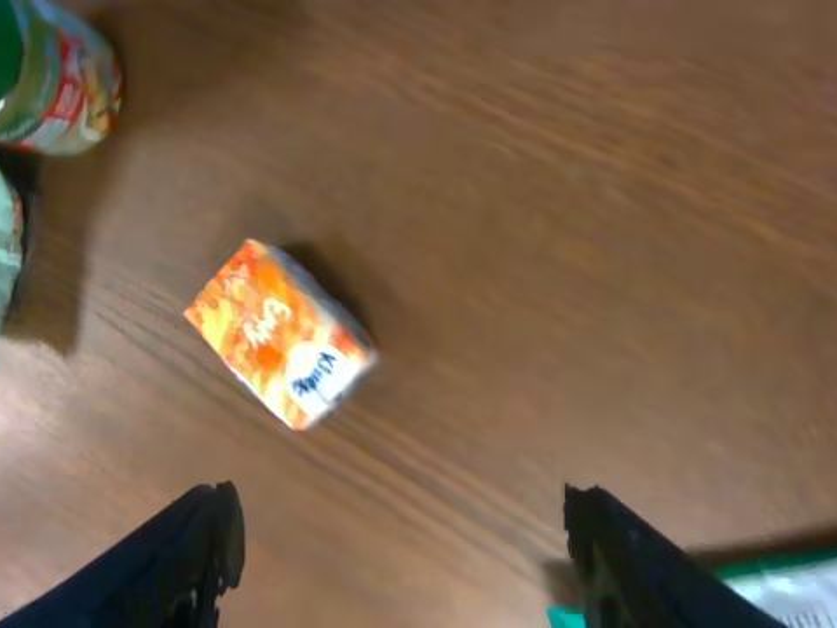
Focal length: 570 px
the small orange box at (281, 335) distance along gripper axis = 14.4cm
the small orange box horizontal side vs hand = left
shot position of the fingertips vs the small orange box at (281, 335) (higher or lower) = lower
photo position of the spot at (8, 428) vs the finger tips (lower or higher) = higher
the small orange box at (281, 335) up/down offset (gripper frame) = down: 3.9cm
